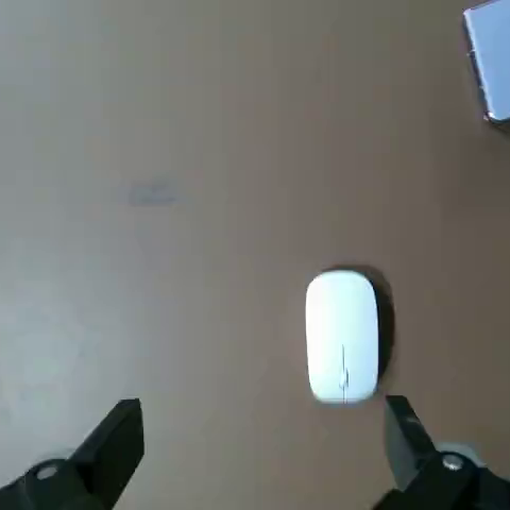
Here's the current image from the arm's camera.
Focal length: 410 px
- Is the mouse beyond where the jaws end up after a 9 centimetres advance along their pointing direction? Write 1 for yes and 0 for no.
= 1
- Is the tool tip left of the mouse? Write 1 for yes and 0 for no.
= 1
